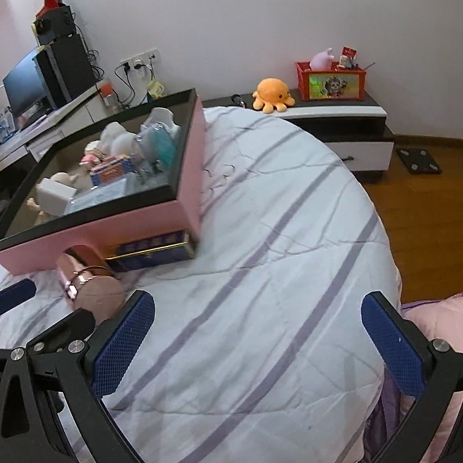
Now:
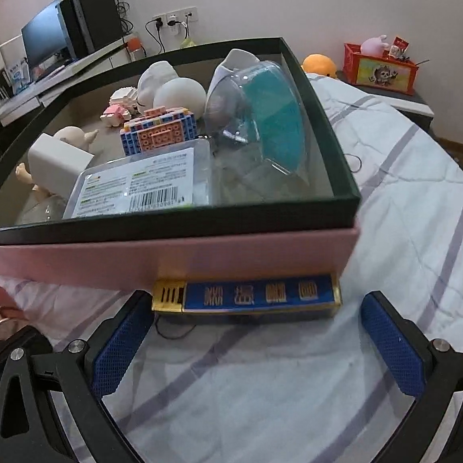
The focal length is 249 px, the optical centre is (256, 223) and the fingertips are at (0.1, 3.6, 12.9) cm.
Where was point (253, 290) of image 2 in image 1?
[147, 243]
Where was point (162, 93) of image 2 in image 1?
[114, 145]
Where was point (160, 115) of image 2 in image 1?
[111, 160]
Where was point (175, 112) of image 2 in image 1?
[119, 158]
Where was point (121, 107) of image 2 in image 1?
[92, 155]
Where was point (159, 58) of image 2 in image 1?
[111, 120]
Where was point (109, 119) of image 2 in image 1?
[86, 165]
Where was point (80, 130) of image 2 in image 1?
[67, 174]
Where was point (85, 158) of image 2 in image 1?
[71, 191]
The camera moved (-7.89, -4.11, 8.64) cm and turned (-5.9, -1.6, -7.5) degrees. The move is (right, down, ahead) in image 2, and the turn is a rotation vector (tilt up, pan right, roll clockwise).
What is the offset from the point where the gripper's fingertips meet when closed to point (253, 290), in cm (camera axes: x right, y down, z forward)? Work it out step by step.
Match in image 1: (147, 243)
Lens distortion: too large to triangulate
Depth by eye ≈ 9.6 cm
Right of the camera = (x − centre x) × depth ÷ focal length = (253 − 256) × 9.6 ÷ 249 = -0.1 cm
Down from the camera = (y − centre y) × depth ÷ focal length = (290 − 223) × 9.6 ÷ 249 = 2.6 cm
Offset = (right, down, depth) − fingertips = (-0.1, 2.6, 9.6) − (0.1, 3.6, 12.9) = (-0.2, -1.0, -3.3) cm
Would the fingertips close on that exact spot? no
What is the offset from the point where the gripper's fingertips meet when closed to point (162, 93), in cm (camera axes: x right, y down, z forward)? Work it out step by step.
Match in image 1: (114, 145)
Lens distortion: too large to triangulate
Depth by eye ≈ 16.2 cm
Right of the camera ≈ -7.2 cm
Down from the camera ≈ -10.0 cm
Offset = (right, down, depth) − fingertips = (-7.2, -10.0, 16.2) − (0.1, 3.6, 12.9) = (-7.3, -13.6, 3.3) cm
Would the fingertips close on that exact spot? no
